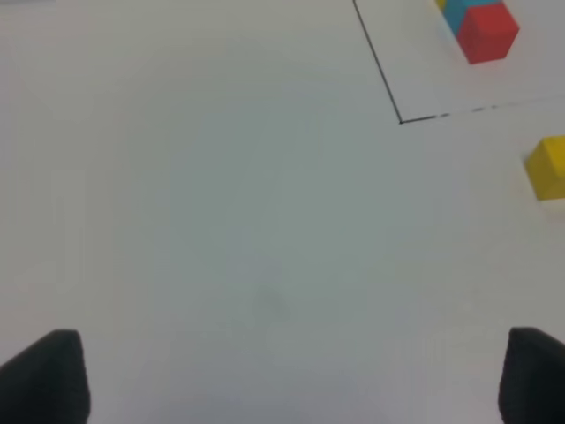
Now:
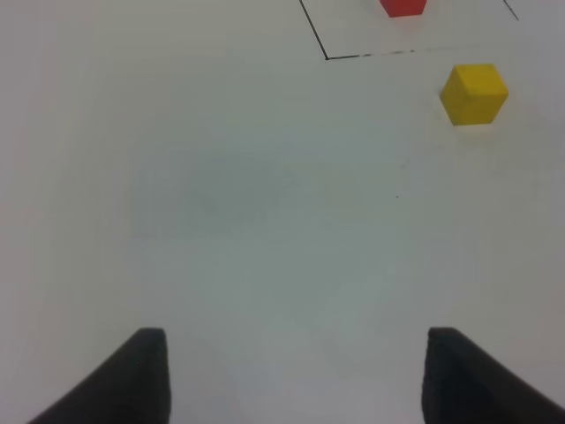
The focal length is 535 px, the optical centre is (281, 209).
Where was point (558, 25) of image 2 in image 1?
out of view
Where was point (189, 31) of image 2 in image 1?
[258, 93]
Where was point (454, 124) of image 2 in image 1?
[539, 198]
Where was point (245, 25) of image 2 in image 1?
[315, 83]
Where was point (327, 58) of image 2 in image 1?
[400, 122]
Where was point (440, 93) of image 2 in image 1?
[524, 160]
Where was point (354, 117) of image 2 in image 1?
[430, 193]
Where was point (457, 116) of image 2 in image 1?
[543, 191]
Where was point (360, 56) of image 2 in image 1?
[437, 116]
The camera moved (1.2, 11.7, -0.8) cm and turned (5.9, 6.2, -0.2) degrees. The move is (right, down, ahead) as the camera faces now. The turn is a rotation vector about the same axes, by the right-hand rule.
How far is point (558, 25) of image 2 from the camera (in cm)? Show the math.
Same point in image 1: out of view, so can't triangulate
Depth by eye ≈ 58.8 cm
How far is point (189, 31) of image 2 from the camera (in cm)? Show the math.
Same point in image 1: (258, 93)
Lens distortion: small
Corrected for the turn = (258, 93) rotated by (-5.9, -6.2, 0.2) degrees = (201, 149)
Parallax in y = 149 - 31 = 118 px
Pixels from centre = 149 - 209 = -60 px
Depth = (focal length × move down - pixels from centre × move ahead) / parallax = (535 × 11.7 - (-60) × (-0.8)) / 118 = (6259.5 - 48) / 118 = 6211.5 / 118 = 52.6 cm
